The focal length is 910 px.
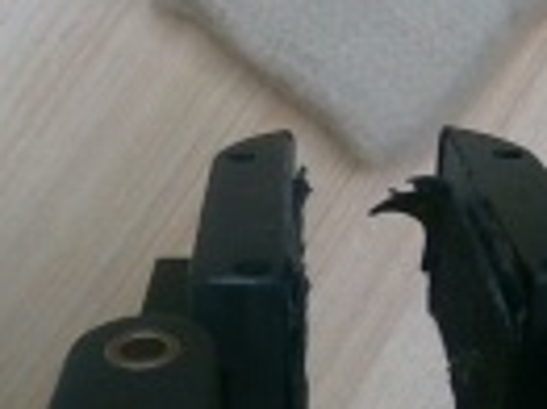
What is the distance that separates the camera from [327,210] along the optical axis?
21.8 cm

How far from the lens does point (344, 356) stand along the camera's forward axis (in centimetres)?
21.2

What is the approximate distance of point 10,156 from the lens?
209 mm

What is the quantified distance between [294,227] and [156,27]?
0.437 feet

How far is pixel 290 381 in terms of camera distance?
3.46 inches

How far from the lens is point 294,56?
211 millimetres

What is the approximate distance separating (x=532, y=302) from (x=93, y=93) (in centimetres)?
15.3

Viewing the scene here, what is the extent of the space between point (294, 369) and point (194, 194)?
12.8 cm

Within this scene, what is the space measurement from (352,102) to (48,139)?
2.79 inches

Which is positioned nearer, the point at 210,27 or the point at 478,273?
the point at 478,273

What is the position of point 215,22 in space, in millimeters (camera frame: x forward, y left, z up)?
(212, 13, 42)

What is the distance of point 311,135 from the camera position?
0.720 ft

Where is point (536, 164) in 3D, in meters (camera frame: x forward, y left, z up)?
(0.104, -0.031, 0.005)

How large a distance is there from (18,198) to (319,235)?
0.070 meters

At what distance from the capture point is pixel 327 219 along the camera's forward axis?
217 mm

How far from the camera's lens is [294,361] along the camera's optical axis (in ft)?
0.292

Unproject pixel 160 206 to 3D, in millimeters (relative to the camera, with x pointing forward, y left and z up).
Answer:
(212, 26, -1)

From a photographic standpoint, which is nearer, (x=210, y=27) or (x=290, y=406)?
(x=290, y=406)

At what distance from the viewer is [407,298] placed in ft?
0.711

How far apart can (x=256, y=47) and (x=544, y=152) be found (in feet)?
0.256
